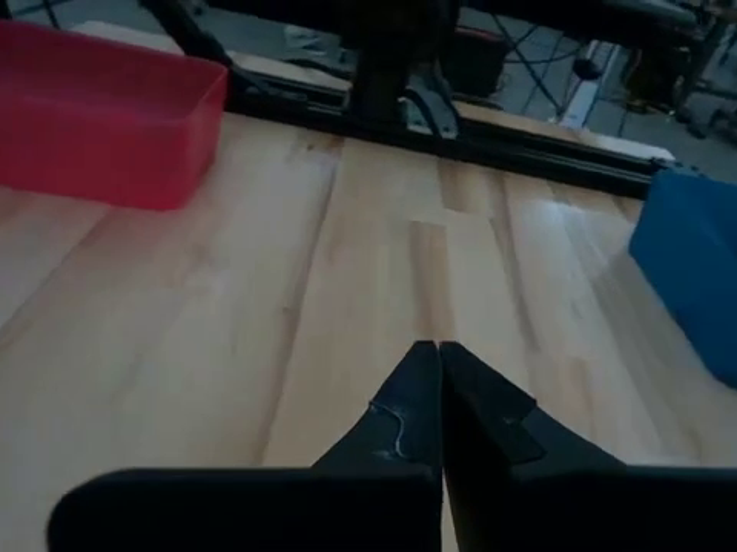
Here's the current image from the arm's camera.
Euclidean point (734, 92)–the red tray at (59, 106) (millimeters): 4999
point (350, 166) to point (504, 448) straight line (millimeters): 399
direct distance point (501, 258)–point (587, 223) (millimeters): 126
